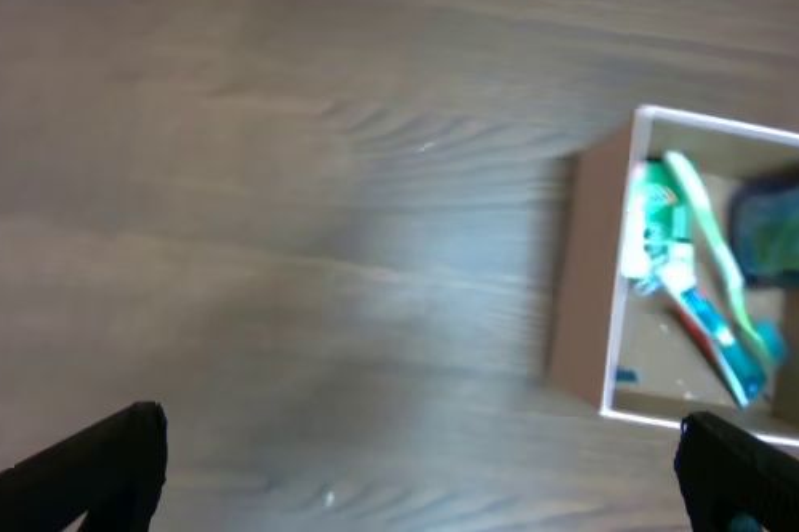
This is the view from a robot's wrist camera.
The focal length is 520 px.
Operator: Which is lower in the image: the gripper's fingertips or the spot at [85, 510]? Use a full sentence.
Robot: In the image, the spot at [85, 510] appears lower than the gripper's fingertips.
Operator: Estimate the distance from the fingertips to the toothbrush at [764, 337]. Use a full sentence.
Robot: The toothbrush at [764, 337] is located 40.3 centimeters from the end effector's fingertips.
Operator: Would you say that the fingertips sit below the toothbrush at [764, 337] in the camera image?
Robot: Yes.
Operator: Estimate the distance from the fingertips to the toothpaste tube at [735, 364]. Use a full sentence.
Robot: The toothpaste tube at [735, 364] is located 37.6 centimeters from the end effector's fingertips.
